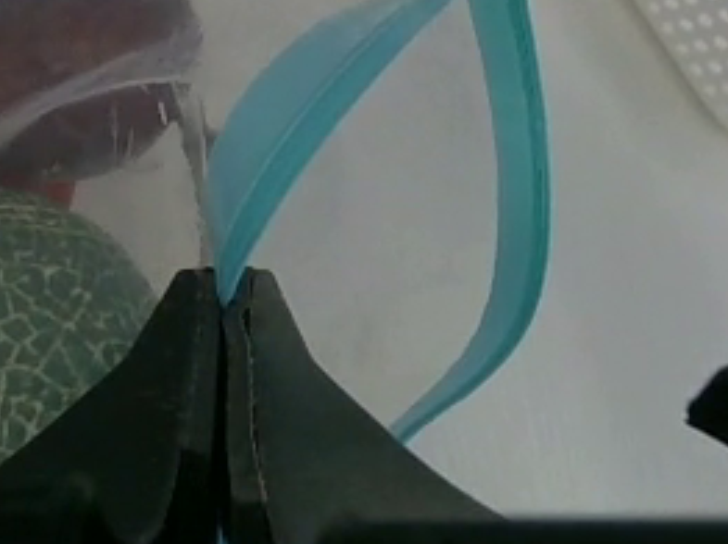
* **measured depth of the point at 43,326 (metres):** 0.199
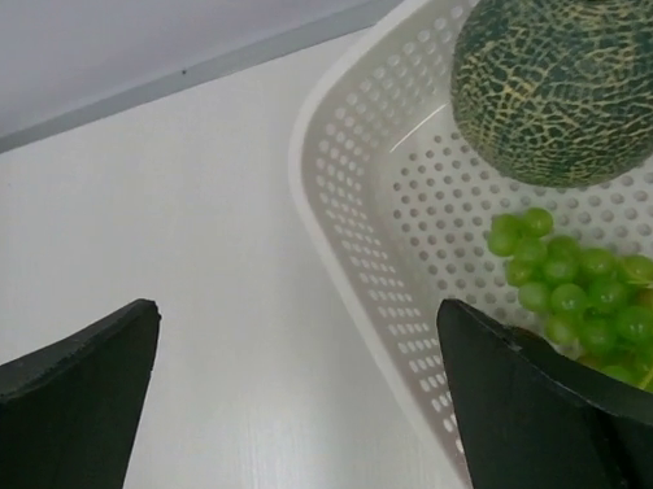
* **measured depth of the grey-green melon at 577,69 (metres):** 0.224
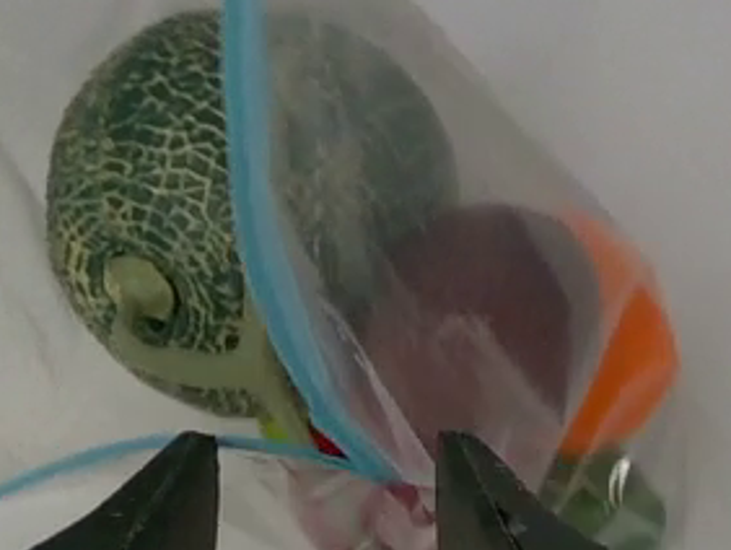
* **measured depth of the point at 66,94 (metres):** 0.480
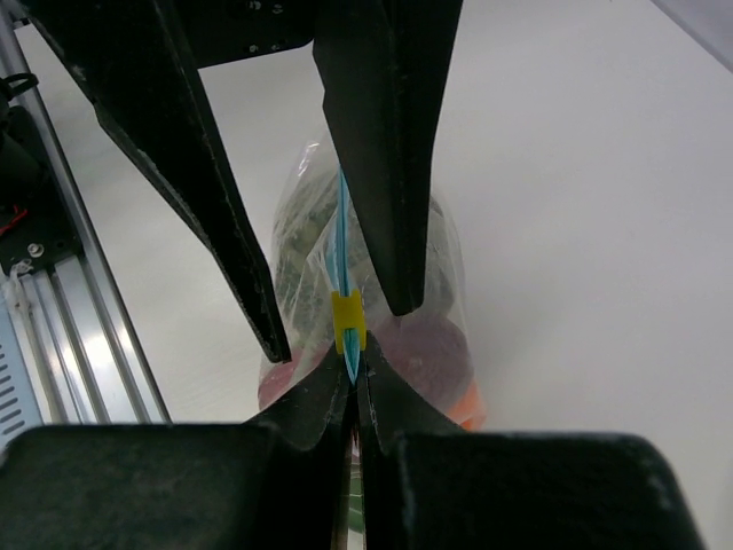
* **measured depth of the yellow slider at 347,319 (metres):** 0.125
